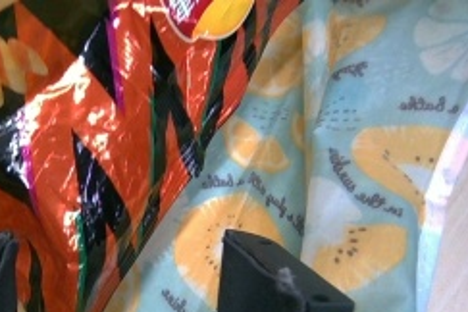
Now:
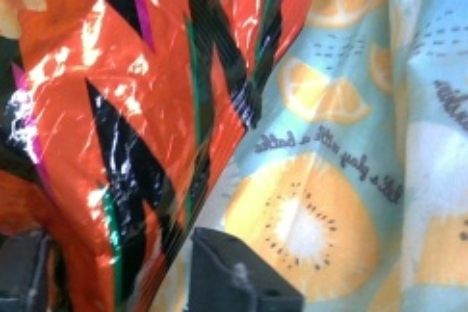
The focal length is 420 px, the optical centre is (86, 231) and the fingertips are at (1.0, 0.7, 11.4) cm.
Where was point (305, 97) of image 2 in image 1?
[242, 148]
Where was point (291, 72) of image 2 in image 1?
[234, 128]
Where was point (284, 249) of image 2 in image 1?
[218, 266]
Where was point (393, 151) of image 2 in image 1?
[305, 196]
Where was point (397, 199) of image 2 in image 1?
[303, 233]
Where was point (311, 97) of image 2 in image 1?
[247, 149]
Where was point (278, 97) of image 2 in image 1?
[223, 146]
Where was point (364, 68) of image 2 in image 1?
[288, 130]
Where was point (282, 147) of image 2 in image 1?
[223, 186]
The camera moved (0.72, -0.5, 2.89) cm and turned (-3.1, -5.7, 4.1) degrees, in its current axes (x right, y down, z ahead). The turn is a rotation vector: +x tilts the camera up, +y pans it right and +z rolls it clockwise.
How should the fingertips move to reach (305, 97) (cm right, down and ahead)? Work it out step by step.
In image 1: (242, 148)
Lens distortion: small
Corrected for the turn = (242, 148) rotated by (3.1, 5.7, -4.1) degrees = (286, 107)
Shift in x = 286 − 305 = -19 px
Pixels from centre = 286 − 86 = 200 px
Depth = (focal length × move right − pixels from centre × move ahead) / shift = (420 × 0.72 − 200 × 2.89) / (-19) = (302.4 − 578) / (-19) = -275.6 / (-19) = 14.5 cm
Right of the camera = (x − centre x) × depth / focal length = (305 − 86) × 14.5 / 420 = 7.6 cm
Down from the camera = (y − centre y) × depth / focal length = (97 − 231) × 14.5 / 420 = -4.6 cm
Offset = (right, down, depth) − fingertips = (7.6, -4.6, 14.5) − (1.0, 0.7, 11.4) = (6.6, -5.3, 3.1) cm
Between the fingers? no
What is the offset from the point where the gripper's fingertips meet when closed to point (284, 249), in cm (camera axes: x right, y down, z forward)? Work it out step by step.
In image 1: (218, 266)
Lens distortion: small
Corrected for the turn = (218, 266) rotated by (3.1, 5.7, -4.1) degrees = (267, 233)
Shift in x = 267 − 284 = -17 px
Pixels from centre = 267 − 86 = 181 px
Depth = (focal length × move right − pixels from centre × move ahead) / shift = (420 × 0.72 − 181 × 2.89) / (-17) = (302.4 − 523.09) / (-17) = -220.69 / (-17) = 13.0 cm
Right of the camera = (x − centre x) × depth / focal length = (284 − 86) × 13.0 / 420 = 6.1 cm
Down from the camera = (y − centre y) × depth / focal length = (249 − 231) × 13.0 / 420 = 0.6 cm
Offset = (right, down, depth) − fingertips = (6.1, 0.6, 13.0) − (1.0, 0.7, 11.4) = (5.1, -0.1, 1.6) cm
Between the fingers? no
